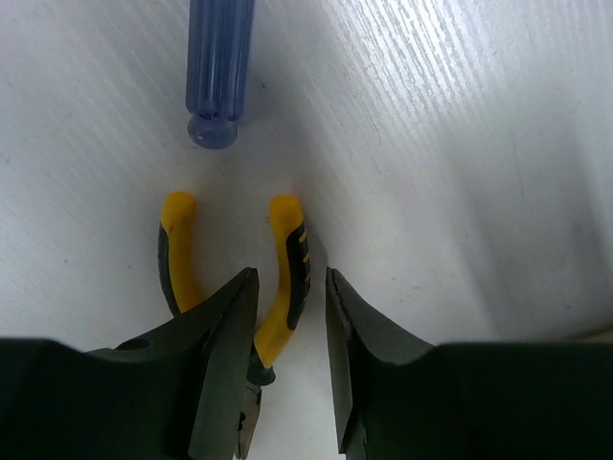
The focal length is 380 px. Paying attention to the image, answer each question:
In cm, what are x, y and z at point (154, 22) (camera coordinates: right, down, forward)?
(-4.6, -6.5, 11.3)

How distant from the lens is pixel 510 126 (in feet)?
0.421

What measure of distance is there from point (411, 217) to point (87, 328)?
15.4 centimetres

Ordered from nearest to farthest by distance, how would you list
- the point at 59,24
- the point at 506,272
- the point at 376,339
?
the point at 376,339 → the point at 59,24 → the point at 506,272

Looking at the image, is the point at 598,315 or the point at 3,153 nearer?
the point at 3,153

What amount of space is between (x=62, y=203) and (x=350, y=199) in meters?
0.110

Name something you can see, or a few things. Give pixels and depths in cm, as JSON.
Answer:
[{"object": "yellow-and-black pliers", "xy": [179, 253], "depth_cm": 14.0}, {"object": "blue screwdriver handle", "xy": [218, 67], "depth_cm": 11.0}, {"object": "white table", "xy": [460, 144], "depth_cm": 13.1}]

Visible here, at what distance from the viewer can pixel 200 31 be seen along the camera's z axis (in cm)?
10.6

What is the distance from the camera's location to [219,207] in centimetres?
14.3

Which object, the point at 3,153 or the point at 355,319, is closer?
the point at 355,319

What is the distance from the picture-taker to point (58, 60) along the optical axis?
0.118 meters

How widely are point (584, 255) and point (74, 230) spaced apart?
20.9 centimetres

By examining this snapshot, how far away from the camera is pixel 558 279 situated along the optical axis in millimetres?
160

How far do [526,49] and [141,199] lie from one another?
142mm

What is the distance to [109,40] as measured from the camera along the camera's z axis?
0.116m

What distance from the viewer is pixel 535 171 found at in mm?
136

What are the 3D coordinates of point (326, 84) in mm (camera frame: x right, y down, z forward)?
(6, -49, 122)

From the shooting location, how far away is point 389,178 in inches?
5.42
